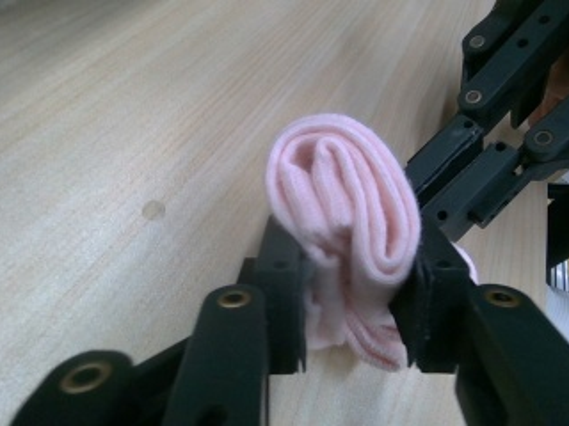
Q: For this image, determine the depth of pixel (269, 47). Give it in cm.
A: 16.4
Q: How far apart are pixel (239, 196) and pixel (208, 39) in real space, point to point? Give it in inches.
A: 2.7
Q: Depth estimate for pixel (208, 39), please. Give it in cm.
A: 15.1
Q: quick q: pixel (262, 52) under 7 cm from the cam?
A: No.
